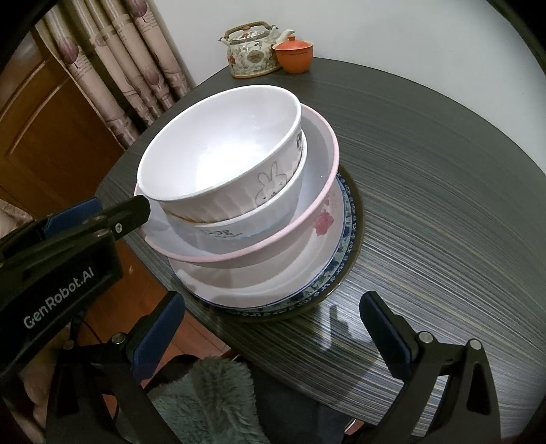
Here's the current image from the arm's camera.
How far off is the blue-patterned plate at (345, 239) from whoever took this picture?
approx. 6.7 in
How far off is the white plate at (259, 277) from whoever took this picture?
approx. 7.1 in
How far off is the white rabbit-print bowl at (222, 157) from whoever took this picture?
approx. 6.4 in
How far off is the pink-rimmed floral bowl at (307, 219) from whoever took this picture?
approx. 4.0 in
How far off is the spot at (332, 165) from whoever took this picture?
approx. 4.2 in
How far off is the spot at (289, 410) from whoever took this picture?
approx. 5.6 in
